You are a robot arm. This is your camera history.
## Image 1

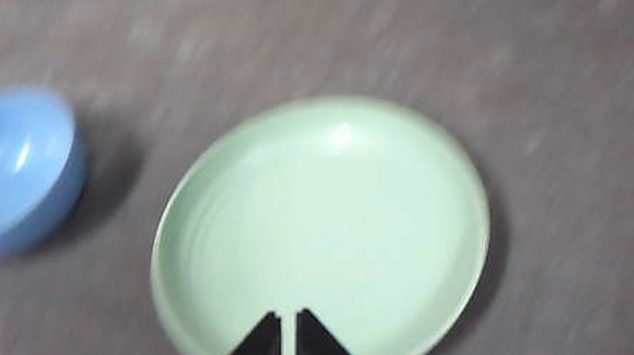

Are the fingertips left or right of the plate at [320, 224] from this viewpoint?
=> left
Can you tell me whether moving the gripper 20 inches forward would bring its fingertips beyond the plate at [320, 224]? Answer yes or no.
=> yes
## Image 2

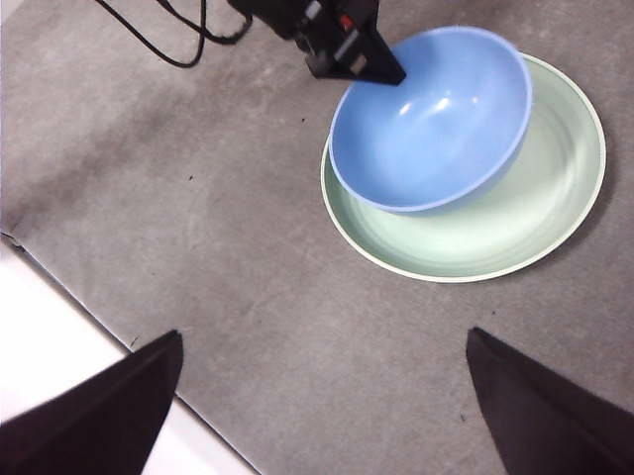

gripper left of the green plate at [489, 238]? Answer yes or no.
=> yes
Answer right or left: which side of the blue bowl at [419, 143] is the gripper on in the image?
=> left
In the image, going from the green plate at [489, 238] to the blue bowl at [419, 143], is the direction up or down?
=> up
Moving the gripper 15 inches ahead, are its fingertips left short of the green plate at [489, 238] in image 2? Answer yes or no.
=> no
